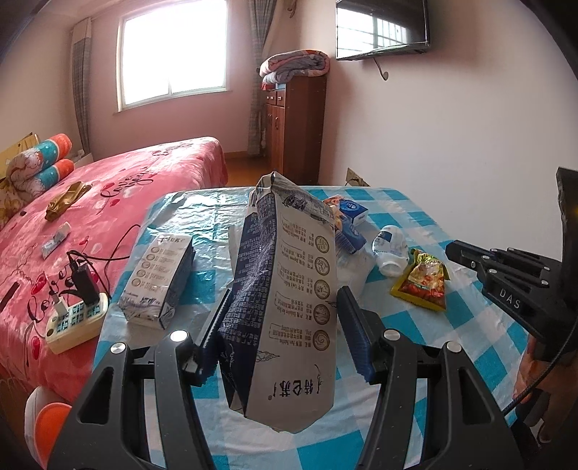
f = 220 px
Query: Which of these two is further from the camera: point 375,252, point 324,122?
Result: Point 324,122
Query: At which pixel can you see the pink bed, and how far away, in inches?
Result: 145,188, 27.9 inches
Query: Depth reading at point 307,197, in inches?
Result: 5.2 inches
